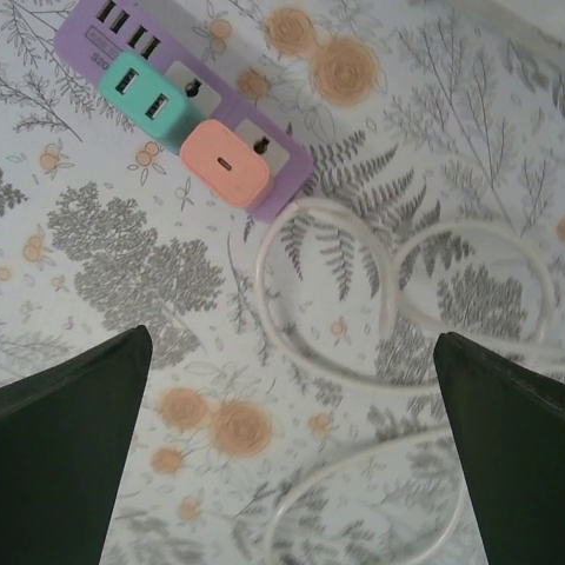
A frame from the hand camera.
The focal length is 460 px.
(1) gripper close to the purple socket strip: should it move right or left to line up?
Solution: Left
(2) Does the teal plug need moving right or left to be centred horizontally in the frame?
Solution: Right
